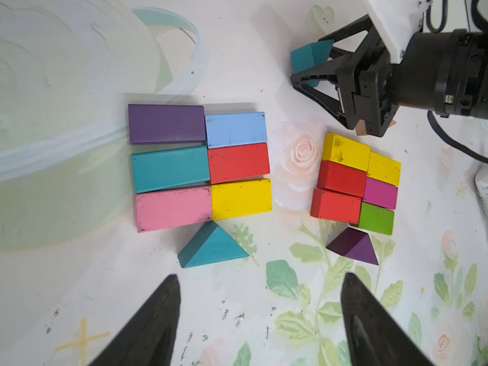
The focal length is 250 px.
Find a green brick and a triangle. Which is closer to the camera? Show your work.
Green brick: at (376, 217), depth ≈ 31.5 cm
Triangle: at (351, 245), depth ≈ 28.3 cm
Compare the depths: 28.3 < 31.5
Closer: triangle
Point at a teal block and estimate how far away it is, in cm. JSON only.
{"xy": [212, 246], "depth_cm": 21.0}
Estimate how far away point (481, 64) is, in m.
0.18
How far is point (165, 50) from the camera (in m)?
0.23
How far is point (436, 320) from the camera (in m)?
0.38
